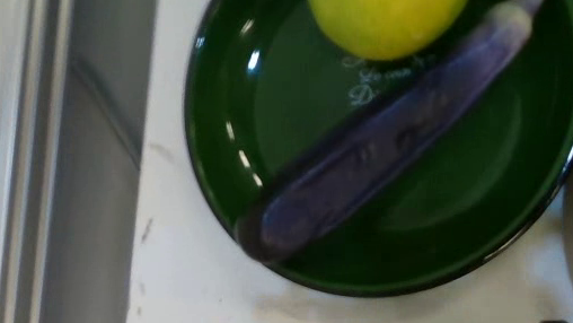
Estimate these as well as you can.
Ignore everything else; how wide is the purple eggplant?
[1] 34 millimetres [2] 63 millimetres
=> 1
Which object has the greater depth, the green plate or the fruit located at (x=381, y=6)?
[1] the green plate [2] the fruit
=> 1
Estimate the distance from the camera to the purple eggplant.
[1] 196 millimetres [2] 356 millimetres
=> 2
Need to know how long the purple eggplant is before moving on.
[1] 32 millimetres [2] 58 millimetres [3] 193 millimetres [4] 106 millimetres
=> 3
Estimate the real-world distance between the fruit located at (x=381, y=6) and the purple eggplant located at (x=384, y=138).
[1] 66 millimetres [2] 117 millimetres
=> 1
